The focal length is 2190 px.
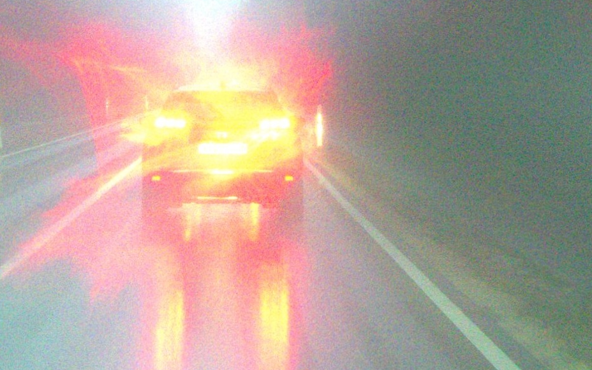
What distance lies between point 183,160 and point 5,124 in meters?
34.5

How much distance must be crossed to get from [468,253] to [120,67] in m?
4.45

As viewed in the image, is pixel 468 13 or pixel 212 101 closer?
pixel 212 101

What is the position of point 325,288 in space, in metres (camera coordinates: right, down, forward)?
(0.31, 1.06, 22.52)

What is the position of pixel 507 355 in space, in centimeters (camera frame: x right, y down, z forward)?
(121, 97, 1256)

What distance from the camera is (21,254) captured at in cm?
1804

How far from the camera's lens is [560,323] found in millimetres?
14307

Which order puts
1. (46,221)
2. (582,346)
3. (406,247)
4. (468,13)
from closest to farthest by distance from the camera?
(582,346), (406,247), (46,221), (468,13)

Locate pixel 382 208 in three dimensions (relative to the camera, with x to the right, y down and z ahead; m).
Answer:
(0.90, 0.25, 22.64)

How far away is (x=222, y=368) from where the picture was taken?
22387 mm

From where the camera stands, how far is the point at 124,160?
22319 mm

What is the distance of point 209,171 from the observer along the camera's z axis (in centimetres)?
2244

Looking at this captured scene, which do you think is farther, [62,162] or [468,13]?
[468,13]

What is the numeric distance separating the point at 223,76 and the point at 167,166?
3.58 feet

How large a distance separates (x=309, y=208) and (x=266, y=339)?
1.41 meters

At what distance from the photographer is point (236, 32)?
22.4 metres

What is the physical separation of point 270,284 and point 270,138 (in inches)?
59.1

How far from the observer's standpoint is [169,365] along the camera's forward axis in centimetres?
2254

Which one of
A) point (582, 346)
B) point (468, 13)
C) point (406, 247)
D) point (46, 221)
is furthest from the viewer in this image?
point (468, 13)

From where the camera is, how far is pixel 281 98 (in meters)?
22.4

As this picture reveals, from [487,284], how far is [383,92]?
221 inches

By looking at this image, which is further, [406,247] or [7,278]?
[406,247]

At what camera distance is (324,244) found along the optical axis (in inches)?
884
